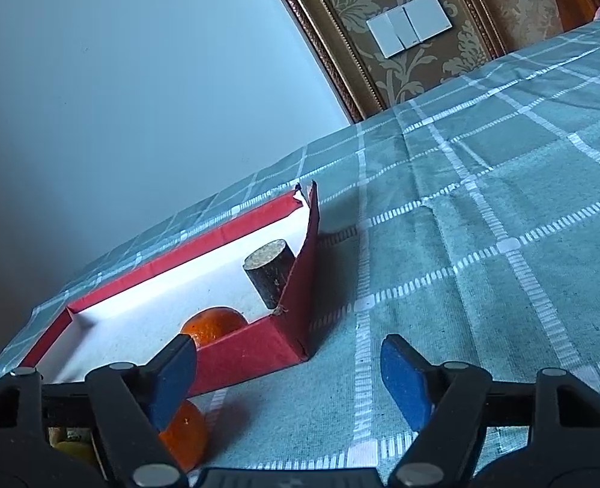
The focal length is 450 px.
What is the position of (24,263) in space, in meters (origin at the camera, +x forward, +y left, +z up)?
(0.977, 0.689, -0.051)

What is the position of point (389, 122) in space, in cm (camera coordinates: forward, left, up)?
(59.5, -12.3, 16.6)

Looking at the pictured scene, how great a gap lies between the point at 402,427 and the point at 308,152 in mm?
532

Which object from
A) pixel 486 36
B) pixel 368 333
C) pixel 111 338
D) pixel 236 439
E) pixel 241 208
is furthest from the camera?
pixel 486 36

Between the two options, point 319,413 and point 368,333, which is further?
point 368,333

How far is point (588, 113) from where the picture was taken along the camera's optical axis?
0.302 m

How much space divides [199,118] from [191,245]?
1.891 feet

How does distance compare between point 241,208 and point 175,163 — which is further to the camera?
point 175,163

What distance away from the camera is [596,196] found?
21.7 centimetres

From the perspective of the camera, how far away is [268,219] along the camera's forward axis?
403 mm

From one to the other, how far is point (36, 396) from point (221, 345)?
159mm

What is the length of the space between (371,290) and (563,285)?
11.4cm

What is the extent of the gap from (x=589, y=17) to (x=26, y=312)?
156.8 centimetres

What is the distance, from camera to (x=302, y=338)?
24.1 cm

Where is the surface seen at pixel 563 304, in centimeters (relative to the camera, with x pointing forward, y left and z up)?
(17.0, -11.4, -2.6)

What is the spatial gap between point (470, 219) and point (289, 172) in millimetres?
385

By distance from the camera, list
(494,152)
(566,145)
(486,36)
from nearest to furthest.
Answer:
(566,145) < (494,152) < (486,36)

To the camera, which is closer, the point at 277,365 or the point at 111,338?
the point at 277,365

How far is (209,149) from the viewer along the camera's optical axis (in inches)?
37.19

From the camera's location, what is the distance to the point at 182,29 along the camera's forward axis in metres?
0.852

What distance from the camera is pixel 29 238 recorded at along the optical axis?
95.9cm

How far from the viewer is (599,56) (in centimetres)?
39.9

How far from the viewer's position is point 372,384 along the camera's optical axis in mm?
193
